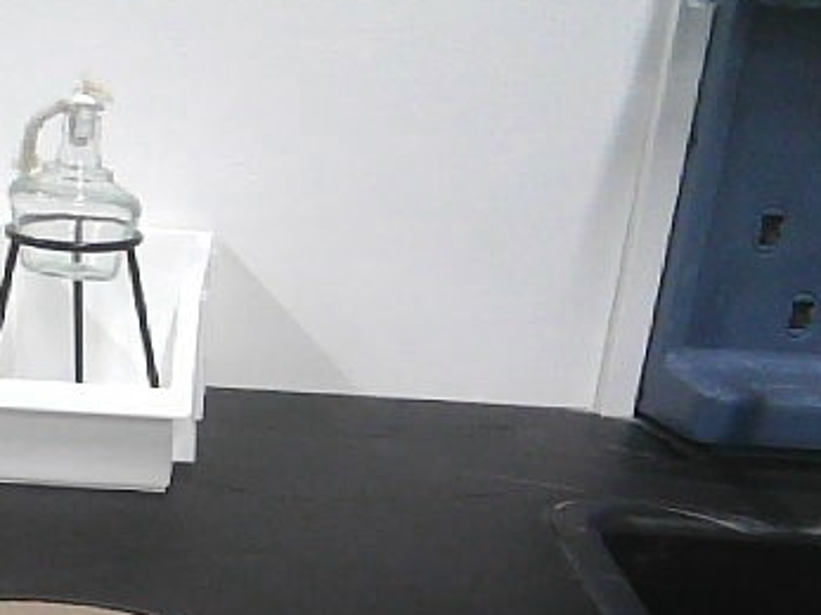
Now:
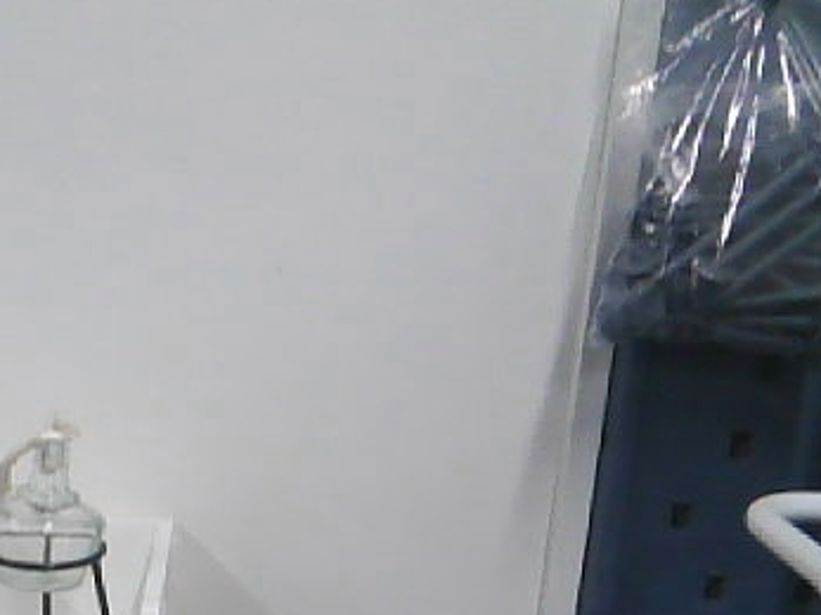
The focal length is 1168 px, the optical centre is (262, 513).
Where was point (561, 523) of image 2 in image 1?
[638, 242]
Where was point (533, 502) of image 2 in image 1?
[608, 219]
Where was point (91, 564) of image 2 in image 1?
[125, 250]
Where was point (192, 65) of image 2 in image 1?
out of view
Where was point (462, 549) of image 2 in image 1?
[526, 273]
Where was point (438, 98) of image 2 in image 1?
out of view
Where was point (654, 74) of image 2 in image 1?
out of view
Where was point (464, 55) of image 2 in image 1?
out of view
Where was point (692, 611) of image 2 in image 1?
[775, 340]
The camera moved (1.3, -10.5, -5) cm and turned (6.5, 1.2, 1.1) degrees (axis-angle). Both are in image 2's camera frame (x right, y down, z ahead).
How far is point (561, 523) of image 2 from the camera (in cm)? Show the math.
In image 1: (638, 242)
Lens distortion: small
Without the rotation = (638, 242) rotated by (-6.5, -1.2, -1.1) degrees = (600, 373)
Disparity in y = 373 - 523 = -150 px
Pixels from centre = 373 - 513 = -140 px
Depth = (focal length * move down - pixels from centre * move ahead) / disparity = (1168 * (-10.5) - (-140) * (-5)) / (-150) = (-12264 - 700) / (-150) = -12964 / (-150) = 86.4 cm
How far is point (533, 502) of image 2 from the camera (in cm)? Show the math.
In image 1: (608, 219)
Lens distortion: small
Without the rotation = (608, 219) rotated by (-6.5, -1.2, -1.1) degrees = (570, 352)
Disparity in y = 352 - 502 = -150 px
Pixels from centre = 352 - 513 = -161 px
Depth = (focal length * move down - pixels from centre * move ahead) / disparity = (1168 * (-10.5) - (-161) * (-5)) / (-150) = (-12264 - 805) / (-150) = -13069 / (-150) = 87.1 cm
